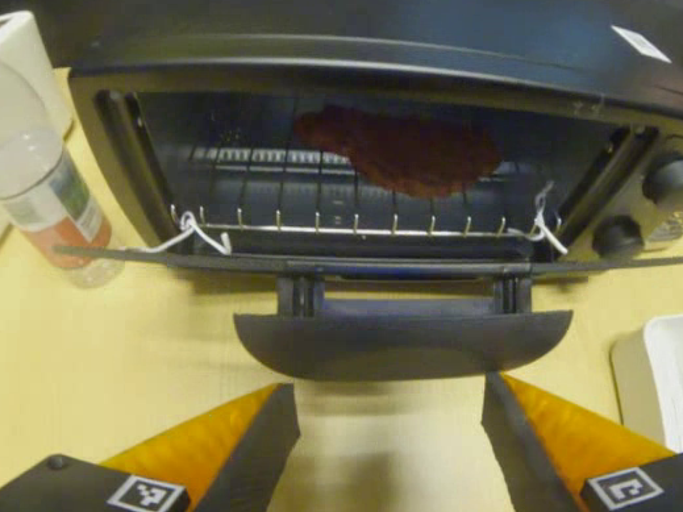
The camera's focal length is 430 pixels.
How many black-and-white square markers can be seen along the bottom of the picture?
Two markers
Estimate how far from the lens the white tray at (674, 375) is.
24.0 cm.
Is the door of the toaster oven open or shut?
It's open
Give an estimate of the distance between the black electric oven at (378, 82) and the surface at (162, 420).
24.5 cm.
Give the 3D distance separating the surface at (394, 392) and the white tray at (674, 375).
22.2 cm.
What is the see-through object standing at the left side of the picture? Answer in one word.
Bottle
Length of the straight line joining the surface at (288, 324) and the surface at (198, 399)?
14.7 cm.
